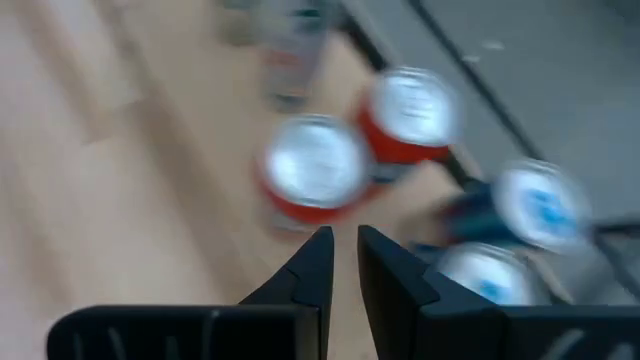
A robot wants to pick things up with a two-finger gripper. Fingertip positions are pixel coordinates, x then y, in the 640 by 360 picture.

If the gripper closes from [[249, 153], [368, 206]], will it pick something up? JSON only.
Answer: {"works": true}

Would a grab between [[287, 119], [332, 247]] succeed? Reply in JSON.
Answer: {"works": true}

